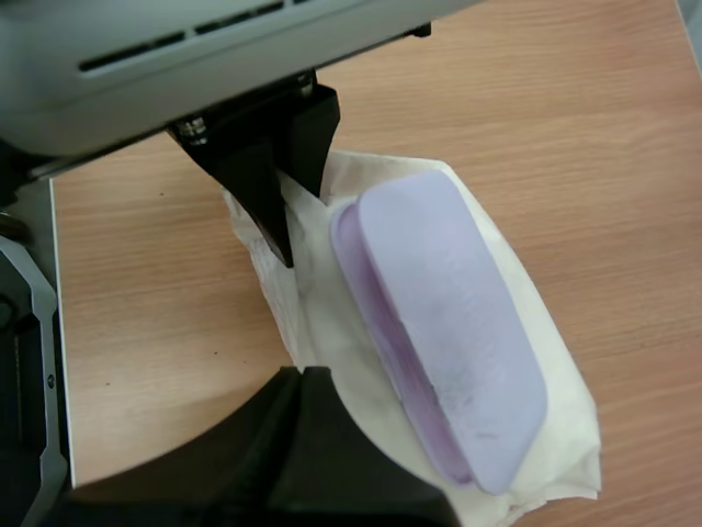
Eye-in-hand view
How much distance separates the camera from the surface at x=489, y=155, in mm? ~274 mm
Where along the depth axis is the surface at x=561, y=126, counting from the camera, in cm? ~28.9 cm
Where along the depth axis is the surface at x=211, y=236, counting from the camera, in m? ~0.231 m
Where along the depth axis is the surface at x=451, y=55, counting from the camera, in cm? ~28.3 cm
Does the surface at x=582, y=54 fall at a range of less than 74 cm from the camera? yes
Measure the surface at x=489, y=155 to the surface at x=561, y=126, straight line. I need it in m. ~0.061 m
